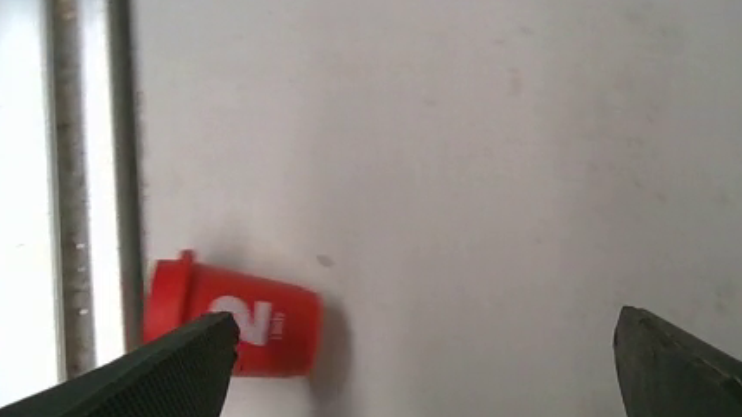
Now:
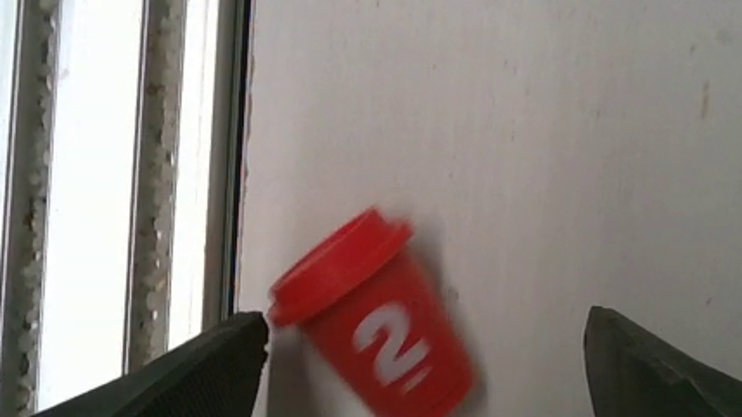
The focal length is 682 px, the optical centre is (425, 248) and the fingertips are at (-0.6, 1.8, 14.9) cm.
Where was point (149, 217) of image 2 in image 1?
[70, 232]
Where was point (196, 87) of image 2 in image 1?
[98, 121]
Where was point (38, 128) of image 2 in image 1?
out of view
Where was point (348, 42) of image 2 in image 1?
[219, 69]
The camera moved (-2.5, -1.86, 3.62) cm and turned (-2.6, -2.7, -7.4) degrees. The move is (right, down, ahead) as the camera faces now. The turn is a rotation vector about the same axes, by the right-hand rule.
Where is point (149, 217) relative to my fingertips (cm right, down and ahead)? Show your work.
In image 1: (70, 232)
Lens distortion: small
Without the rotation = (70, 232) rotated by (2.6, 2.7, 7.4) degrees = (115, 159)
Parallax in y = 159 − 217 = -58 px
Pixels from centre = 159 − 248 = -89 px
Depth = (focal length × move down − pixels from centre × move ahead) / parallax = (682 × (-1.86) − (-89) × 3.62) / (-58) = (-1268.52 − (-322.18)) / (-58) = -946.34 / (-58) = 16.3 cm
Right of the camera = (x − centre x) × depth / focal length = (149 − 425) × 16.3 / 682 = -6.6 cm
Down from the camera = (y − centre y) × depth / focal length = (217 − 248) × 16.3 / 682 = -0.7 cm
From the fingertips = (right, down, depth) − fingertips = (-6.6, -0.7, 16.3) − (-0.6, 1.8, 14.9) = (-6.0, -2.5, 1.4) cm
Between the fingers? no
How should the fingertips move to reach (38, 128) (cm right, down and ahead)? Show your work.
In image 1: out of view, so can't triangulate
Depth ≈ 15.5 cm
Right of the camera = (x − centre x) × depth / focal length = (38 − 425) × 15.5 / 682 = -8.8 cm
Down from the camera = (y − centre y) × depth / focal length = (128 − 248) × 15.5 / 682 = -2.7 cm
From the fingertips = (right, down, depth) − fingertips = (-8.8, -2.7, 15.5) − (-0.6, 1.8, 14.9) = (-8.2, -4.5, 0.6) cm
Between the fingers? no
